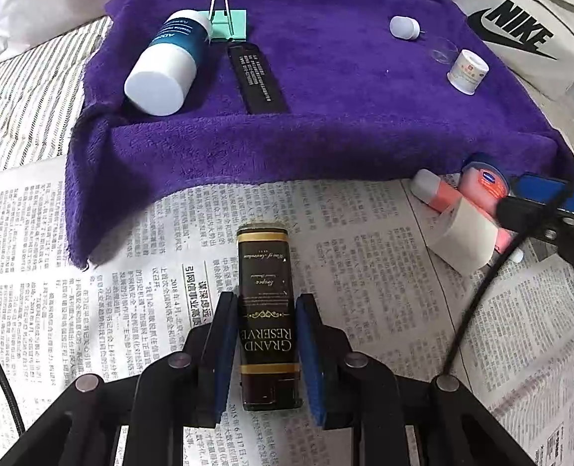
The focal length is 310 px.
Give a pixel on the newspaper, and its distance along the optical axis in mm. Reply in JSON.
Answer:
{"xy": [71, 277], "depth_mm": 117}

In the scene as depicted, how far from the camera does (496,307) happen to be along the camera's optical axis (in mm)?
140

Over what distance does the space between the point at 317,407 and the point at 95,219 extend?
0.363ft

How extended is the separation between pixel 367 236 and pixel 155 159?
0.106 m

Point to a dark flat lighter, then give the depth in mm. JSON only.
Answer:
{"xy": [267, 277], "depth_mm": 122}

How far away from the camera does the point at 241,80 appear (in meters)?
0.162

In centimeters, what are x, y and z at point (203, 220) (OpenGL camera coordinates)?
(-3.9, 0.6, -13.9)

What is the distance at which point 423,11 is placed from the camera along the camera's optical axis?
0.239 metres

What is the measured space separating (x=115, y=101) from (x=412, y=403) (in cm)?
17.3

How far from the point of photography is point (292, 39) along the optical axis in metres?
0.204

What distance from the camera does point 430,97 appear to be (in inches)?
7.84

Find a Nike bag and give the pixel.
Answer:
(514, 24)

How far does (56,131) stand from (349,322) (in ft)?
0.685

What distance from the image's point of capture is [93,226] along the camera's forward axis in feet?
0.362

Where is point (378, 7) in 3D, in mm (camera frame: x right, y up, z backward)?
(97, 225, -235)

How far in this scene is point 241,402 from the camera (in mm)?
108

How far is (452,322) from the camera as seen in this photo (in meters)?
0.134

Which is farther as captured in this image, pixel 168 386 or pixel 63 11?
pixel 63 11

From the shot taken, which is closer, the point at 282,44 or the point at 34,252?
the point at 34,252

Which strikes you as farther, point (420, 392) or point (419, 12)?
point (419, 12)
